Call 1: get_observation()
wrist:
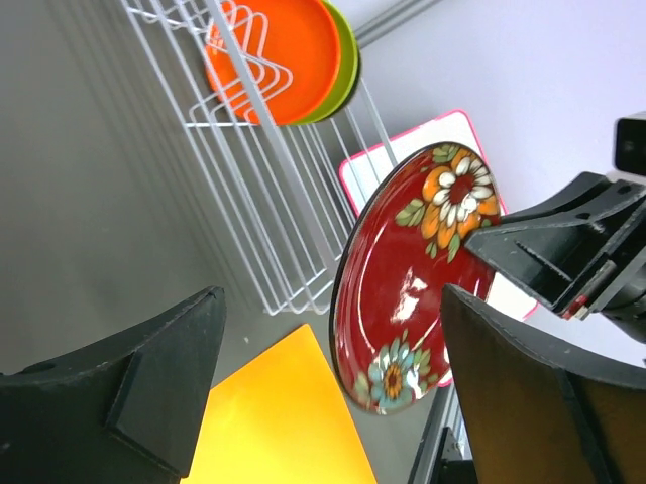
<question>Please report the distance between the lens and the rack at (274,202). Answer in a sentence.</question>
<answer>From the lens, the rack at (274,202) is about 47.8 centimeters away.</answer>
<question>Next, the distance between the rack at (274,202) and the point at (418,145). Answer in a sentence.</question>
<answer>The segment joining the rack at (274,202) and the point at (418,145) has a length of 32.4 centimeters.</answer>
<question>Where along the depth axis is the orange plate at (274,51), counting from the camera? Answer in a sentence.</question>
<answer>Seen from the camera, the orange plate at (274,51) lies at a depth of 43.1 centimeters.</answer>
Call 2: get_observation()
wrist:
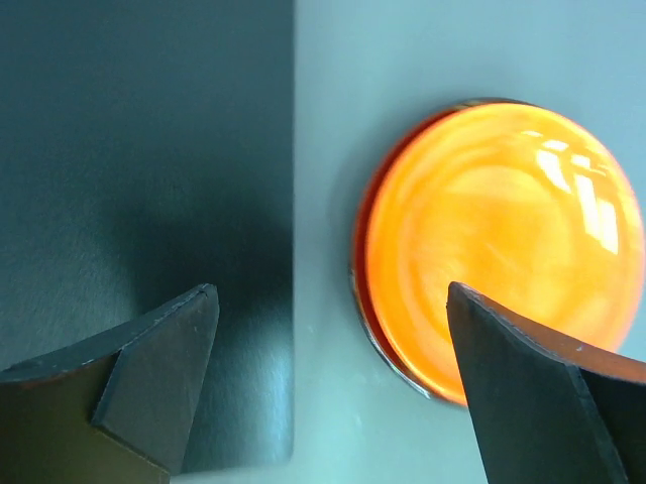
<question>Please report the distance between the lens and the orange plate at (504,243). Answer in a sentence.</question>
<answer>The orange plate at (504,243) appears at a camera distance of 21.4 centimeters.</answer>
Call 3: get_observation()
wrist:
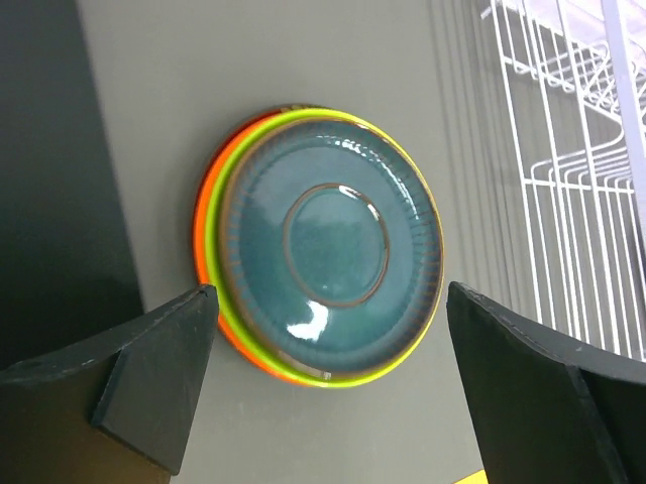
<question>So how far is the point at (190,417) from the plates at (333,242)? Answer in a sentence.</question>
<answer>The point at (190,417) and the plates at (333,242) sit about 12.2 centimeters from each other.</answer>
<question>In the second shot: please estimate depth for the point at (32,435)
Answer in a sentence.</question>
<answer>The range from the camera to the point at (32,435) is 6.0 centimeters.</answer>
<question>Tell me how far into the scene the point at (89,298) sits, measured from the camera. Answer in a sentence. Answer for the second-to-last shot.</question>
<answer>The distance between the lens and the point at (89,298) is 18.1 centimeters.</answer>
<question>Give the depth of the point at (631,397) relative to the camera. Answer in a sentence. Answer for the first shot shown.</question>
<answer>The distance between the lens and the point at (631,397) is 5.3 centimeters.</answer>
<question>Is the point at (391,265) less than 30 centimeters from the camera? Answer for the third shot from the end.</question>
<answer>yes</answer>
